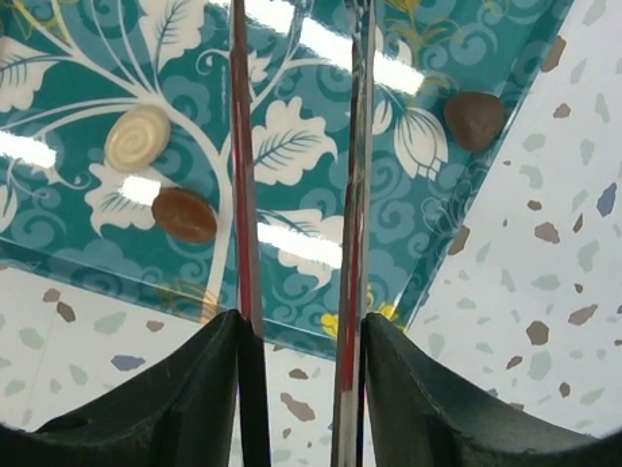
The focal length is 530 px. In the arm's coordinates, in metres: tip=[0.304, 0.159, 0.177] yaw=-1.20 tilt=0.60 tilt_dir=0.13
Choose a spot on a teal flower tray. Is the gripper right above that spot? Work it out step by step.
Teal flower tray: at (104, 24)
Going straight down, the gripper lands at: (258, 211)
Error right in the image ≈ -0.074 m
Error up in the image ≈ 0.097 m
Image right, in the arm's axes = (cos(yaw), sin(yaw)) = (cos(-1.20), sin(-1.20)) = (0.362, -0.932)
Image up, in the arm's axes = (-sin(yaw), cos(yaw)) = (0.932, 0.362)
Move = error right × image right + error up × image up = -0.074 × (0.362, -0.932) + 0.097 × (0.932, 0.362) = (0.064, 0.104) m
Goal = tip + move = (0.304, 0.159) + (0.064, 0.104) = (0.368, 0.263) m
Length of the move = √(0.064² + 0.104²) = 0.122 m
Lined up (within 0.02 m)? 0.122 ≥ 0.02, so no
